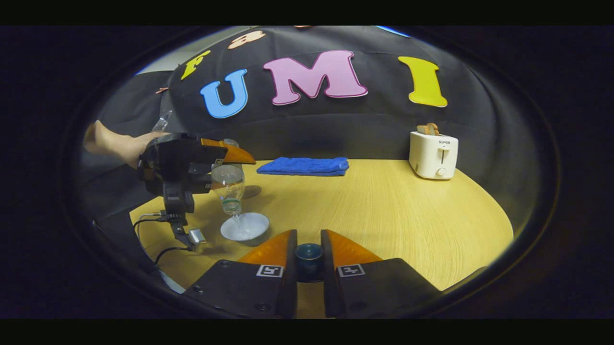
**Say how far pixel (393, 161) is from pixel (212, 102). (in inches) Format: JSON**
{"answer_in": 38.3}

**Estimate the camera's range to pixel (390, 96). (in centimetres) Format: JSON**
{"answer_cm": 44.4}

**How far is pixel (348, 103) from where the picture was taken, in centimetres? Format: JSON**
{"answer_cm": 51.4}

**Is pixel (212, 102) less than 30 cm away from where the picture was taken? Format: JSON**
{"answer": false}

